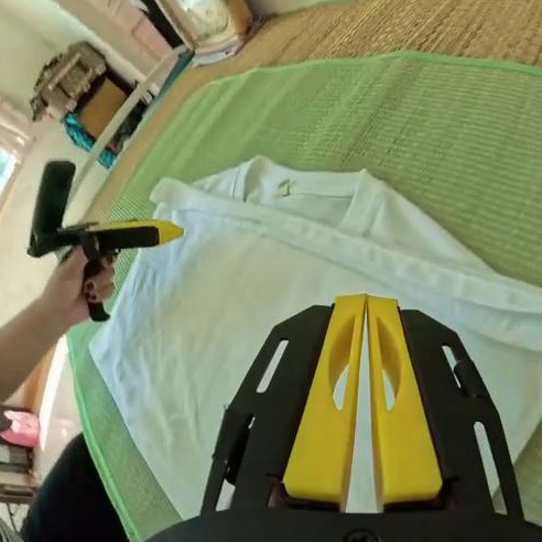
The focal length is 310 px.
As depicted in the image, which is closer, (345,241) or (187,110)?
(345,241)

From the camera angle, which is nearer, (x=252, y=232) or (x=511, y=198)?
(x=511, y=198)

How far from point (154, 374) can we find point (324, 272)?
303mm

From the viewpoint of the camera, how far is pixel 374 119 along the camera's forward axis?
13.55 inches

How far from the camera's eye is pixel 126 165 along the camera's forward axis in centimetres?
101.4

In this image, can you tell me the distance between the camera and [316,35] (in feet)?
1.810

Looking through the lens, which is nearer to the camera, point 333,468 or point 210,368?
point 333,468

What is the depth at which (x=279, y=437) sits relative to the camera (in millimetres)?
67

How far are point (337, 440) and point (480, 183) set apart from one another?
26.9cm

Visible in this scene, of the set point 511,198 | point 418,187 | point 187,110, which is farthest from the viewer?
point 187,110

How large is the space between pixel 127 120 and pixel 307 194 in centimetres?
253.7

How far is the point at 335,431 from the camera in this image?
0.065m

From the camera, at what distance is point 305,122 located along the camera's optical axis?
42.6 cm

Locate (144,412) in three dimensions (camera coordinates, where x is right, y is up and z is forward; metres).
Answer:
(-0.198, -0.198, 0.420)

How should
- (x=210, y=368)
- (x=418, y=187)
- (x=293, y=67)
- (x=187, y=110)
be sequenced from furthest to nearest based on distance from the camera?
(x=187, y=110) → (x=293, y=67) → (x=210, y=368) → (x=418, y=187)

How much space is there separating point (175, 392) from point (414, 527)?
1.307 feet

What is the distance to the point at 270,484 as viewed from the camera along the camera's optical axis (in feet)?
0.187

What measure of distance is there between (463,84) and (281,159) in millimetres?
256

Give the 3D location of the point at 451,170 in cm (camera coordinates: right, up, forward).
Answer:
(16.7, 10.4, 25.5)

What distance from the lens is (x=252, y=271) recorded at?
36.4 cm

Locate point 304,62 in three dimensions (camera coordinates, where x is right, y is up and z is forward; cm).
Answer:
(3.9, 39.8, 52.3)

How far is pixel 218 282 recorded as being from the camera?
0.401 metres

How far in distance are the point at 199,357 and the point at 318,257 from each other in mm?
195
